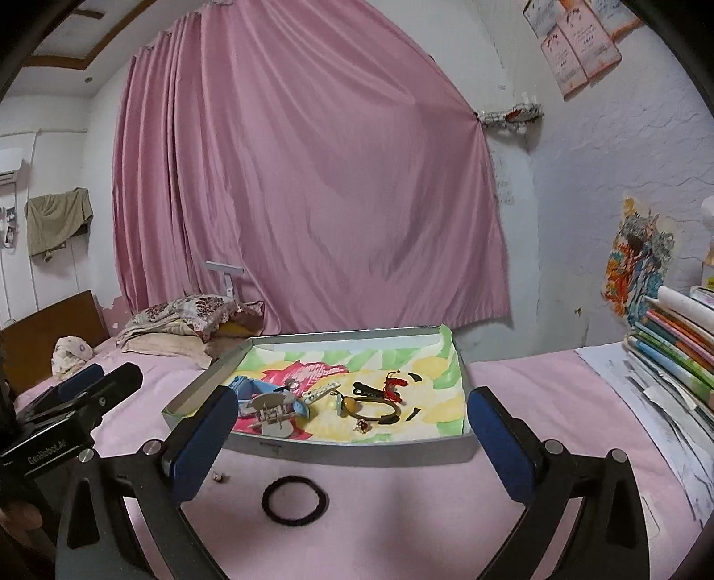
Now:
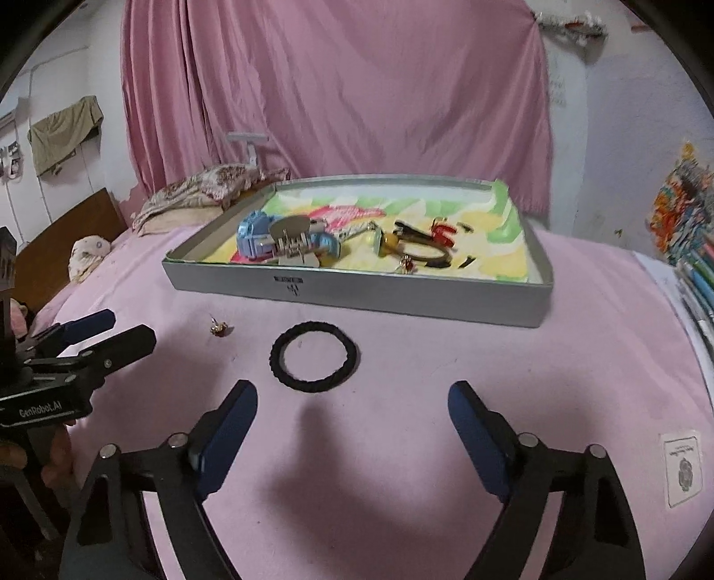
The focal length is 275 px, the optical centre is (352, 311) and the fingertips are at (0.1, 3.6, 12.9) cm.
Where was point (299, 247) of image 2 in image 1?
[276, 416]
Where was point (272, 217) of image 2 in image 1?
[253, 381]
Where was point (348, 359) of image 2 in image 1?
[320, 503]
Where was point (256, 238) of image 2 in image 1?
[241, 403]
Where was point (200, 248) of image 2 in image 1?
[191, 401]
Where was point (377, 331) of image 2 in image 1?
[341, 483]
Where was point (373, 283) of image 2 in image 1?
[335, 450]
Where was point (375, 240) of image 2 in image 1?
[337, 405]
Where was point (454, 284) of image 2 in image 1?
[396, 447]
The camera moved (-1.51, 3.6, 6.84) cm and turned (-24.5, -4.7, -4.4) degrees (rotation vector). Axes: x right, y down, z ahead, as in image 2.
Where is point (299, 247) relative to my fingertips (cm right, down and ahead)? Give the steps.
Match in image 1: (276, 416)
Lens distortion: too large to triangulate
Depth ≈ 22.0 cm
Right of the camera ≈ -4.4 cm
Down from the camera ≈ -5.2 cm
Offset = (right, down, depth) − fingertips = (-4.4, -5.2, 22.0) − (0.1, 3.6, 12.9) = (-4.5, -8.8, 9.1) cm
Between the fingers? no
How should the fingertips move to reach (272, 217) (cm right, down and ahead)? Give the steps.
Match in image 1: (253, 381)
Lens distortion: too large to triangulate
Depth ≈ 26.1 cm
Right of the camera ≈ -8.2 cm
Down from the camera ≈ -9.5 cm
Offset = (right, down, depth) − fingertips = (-8.2, -9.5, 26.1) − (0.1, 3.6, 12.9) = (-8.3, -13.1, 13.2) cm
Between the fingers? no
